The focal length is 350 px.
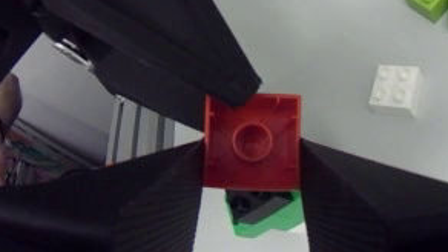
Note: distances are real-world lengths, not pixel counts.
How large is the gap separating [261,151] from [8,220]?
0.284 feet

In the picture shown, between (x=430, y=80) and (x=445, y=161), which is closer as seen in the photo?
(x=445, y=161)

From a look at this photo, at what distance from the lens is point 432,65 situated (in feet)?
0.723

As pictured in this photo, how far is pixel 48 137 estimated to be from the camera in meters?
1.408

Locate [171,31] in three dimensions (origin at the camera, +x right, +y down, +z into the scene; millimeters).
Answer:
(-15, -26, 96)

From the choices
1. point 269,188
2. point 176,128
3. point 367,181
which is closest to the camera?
point 367,181

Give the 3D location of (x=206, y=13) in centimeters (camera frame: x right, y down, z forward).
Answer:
(-0.5, -3.0, 9.1)

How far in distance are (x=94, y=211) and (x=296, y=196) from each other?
0.163 meters

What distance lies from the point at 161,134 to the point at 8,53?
0.801 ft

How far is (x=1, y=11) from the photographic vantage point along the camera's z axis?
0.408ft

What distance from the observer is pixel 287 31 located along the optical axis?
13.17 inches

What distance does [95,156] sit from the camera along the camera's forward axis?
1.550 metres

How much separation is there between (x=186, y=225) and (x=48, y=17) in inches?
4.30

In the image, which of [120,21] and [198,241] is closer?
[120,21]

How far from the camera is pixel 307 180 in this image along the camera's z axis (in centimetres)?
10.3

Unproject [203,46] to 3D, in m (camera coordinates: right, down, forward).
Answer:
(-0.006, -0.022, 0.095)

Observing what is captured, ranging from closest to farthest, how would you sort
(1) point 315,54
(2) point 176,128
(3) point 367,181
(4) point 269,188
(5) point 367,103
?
(3) point 367,181
(4) point 269,188
(5) point 367,103
(1) point 315,54
(2) point 176,128

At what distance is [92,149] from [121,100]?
46.99 inches

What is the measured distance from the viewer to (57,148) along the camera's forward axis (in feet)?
4.697

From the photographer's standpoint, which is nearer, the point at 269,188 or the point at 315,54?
the point at 269,188

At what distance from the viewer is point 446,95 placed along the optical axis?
0.675 feet

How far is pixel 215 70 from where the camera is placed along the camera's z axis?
92 millimetres

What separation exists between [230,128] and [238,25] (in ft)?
0.973
